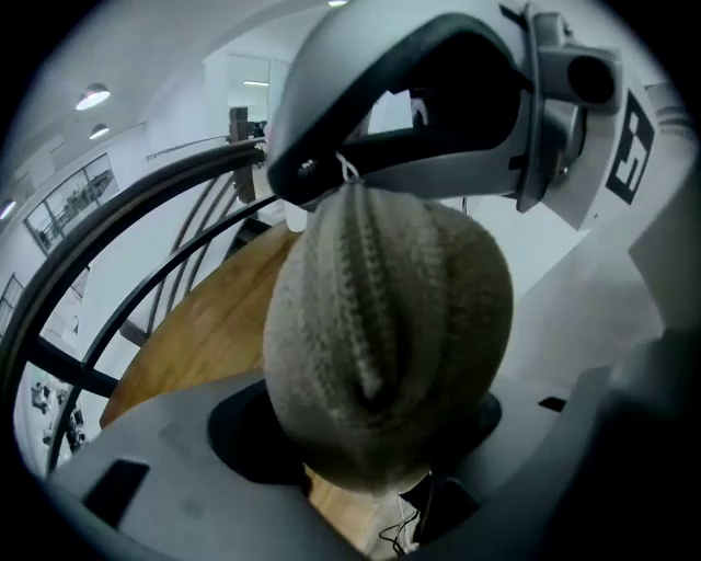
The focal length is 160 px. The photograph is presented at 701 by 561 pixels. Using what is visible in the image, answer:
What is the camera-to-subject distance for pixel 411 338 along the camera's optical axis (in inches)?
2.81

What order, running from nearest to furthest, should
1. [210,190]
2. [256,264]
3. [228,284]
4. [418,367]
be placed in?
[418,367] < [228,284] < [256,264] < [210,190]

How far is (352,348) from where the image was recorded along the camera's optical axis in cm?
7.2

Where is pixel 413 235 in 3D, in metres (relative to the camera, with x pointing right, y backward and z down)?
(0.029, -0.077, -0.022)

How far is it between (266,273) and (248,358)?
0.725ft

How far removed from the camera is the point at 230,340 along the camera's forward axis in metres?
0.29

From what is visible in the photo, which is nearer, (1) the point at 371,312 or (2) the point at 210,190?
(1) the point at 371,312

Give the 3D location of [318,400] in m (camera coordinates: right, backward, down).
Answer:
(-0.019, -0.073, 0.062)

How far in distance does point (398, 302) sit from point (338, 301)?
27mm

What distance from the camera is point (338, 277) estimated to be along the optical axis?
0.07 meters

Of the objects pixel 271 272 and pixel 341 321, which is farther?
pixel 271 272

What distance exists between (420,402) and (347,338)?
0.166ft

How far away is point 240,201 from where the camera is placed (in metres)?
1.72

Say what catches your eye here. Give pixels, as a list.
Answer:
- glasses case (385, 330)

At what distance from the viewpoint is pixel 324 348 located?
0.244 ft

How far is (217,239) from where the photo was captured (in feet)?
5.07

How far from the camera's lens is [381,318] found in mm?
72

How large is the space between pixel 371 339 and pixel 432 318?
2.9 centimetres
